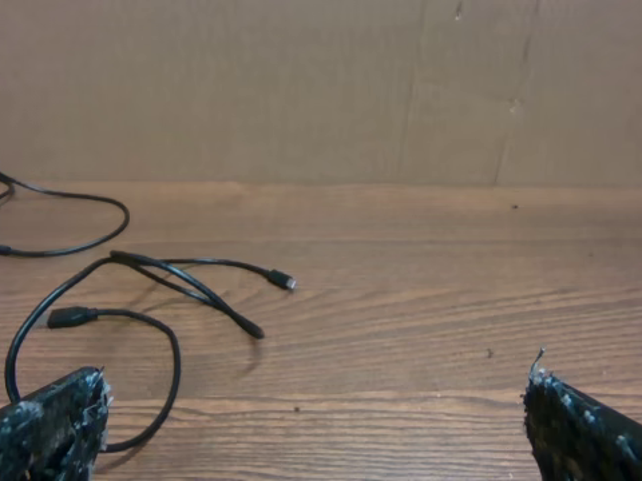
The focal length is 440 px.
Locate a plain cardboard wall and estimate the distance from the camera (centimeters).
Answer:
(294,80), 55.8 centimeters

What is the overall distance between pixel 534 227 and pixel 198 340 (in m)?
0.411

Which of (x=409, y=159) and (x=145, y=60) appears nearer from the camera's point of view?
(x=145, y=60)

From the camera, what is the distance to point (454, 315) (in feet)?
1.240

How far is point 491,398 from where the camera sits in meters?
0.302

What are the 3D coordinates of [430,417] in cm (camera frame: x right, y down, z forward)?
(7.3, 11.8, 28.8)

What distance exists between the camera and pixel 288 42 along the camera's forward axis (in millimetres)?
536

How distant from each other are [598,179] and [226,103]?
55.4 cm

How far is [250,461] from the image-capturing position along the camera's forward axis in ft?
0.842

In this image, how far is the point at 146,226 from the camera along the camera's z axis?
0.494 meters

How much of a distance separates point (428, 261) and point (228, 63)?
0.346m

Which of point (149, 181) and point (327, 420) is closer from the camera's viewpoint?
point (327, 420)

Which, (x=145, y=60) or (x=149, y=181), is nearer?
(x=145, y=60)

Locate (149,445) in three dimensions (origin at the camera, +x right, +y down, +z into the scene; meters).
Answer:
(-0.105, 0.125, 0.263)

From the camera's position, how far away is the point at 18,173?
594 mm

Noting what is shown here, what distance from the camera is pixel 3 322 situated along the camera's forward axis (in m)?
0.351

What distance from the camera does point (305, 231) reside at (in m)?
0.499

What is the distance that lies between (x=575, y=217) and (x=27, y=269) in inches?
24.76
